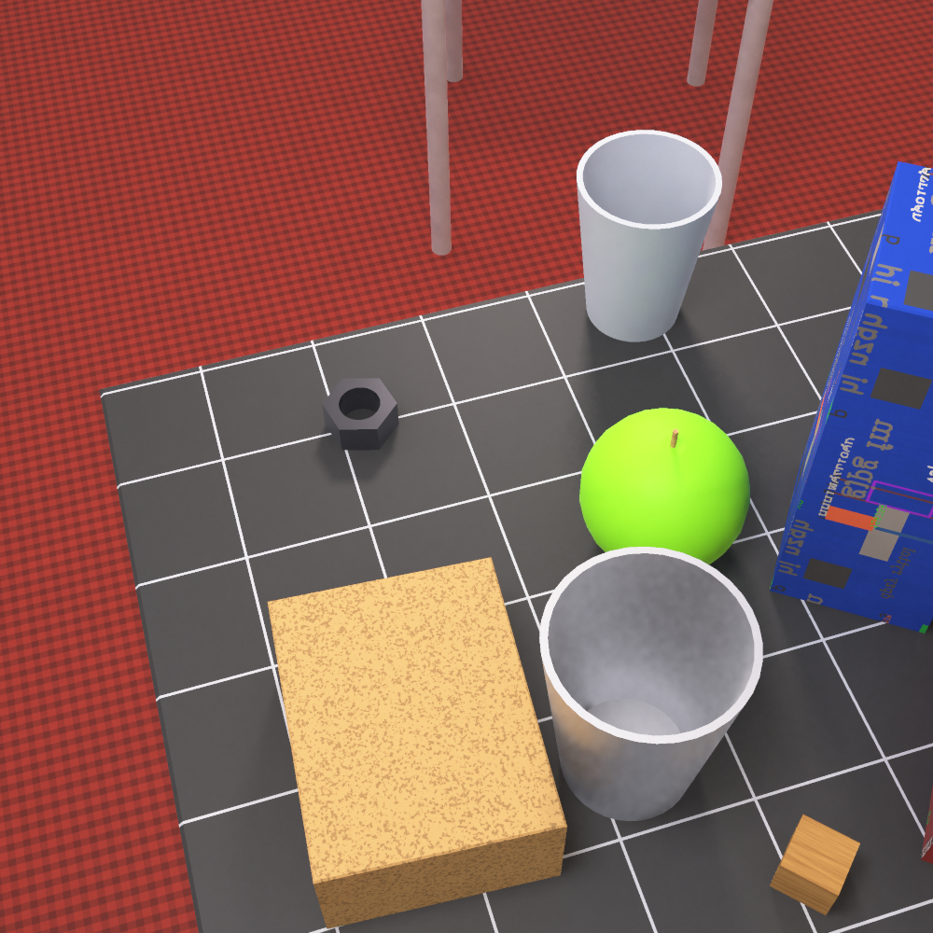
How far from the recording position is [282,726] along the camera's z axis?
1.895ft

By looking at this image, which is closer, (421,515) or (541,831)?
(541,831)

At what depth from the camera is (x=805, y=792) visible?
1.830ft

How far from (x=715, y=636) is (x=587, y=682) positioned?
6.7 cm

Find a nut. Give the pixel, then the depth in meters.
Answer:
[357, 399], 0.673 meters

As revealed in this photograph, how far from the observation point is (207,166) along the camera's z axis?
2.002m

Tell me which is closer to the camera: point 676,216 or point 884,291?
point 884,291

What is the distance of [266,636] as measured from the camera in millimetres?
603

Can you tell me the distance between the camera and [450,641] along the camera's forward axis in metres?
0.540

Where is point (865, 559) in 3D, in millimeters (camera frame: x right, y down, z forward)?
(170, 40, 572)

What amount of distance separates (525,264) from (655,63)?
0.491 meters

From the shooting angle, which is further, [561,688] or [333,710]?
[333,710]

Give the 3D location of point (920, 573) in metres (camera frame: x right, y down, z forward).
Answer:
(0.191, 0.045, 0.567)

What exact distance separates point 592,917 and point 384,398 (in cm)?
26.5

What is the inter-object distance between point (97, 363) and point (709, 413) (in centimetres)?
126.5

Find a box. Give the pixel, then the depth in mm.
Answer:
(414,743), 514 mm

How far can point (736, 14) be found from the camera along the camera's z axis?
2207 mm

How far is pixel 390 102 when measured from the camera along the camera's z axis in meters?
2.085

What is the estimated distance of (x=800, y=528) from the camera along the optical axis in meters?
0.570
